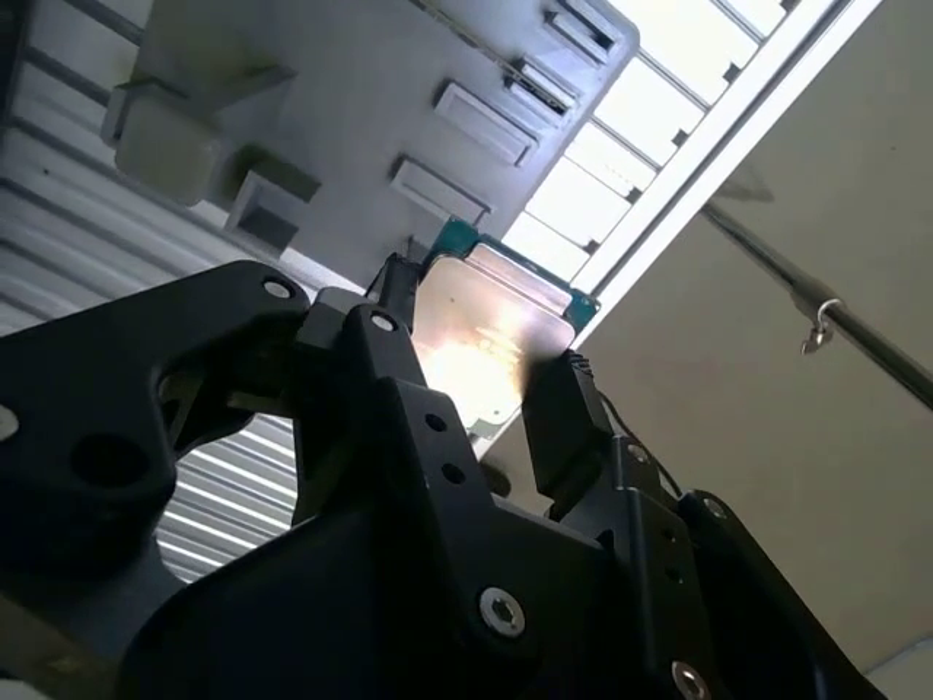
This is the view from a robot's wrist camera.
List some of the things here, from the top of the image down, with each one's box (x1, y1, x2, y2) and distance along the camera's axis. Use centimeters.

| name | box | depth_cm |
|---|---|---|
| white slatted light fixture | [503, 0, 881, 344] | 31.3 |
| gray plastic panel | [137, 0, 637, 286] | 30.6 |
| gray metal rod | [637, 50, 710, 115] | 31.4 |
| gray metal rod | [701, 204, 933, 410] | 50.5 |

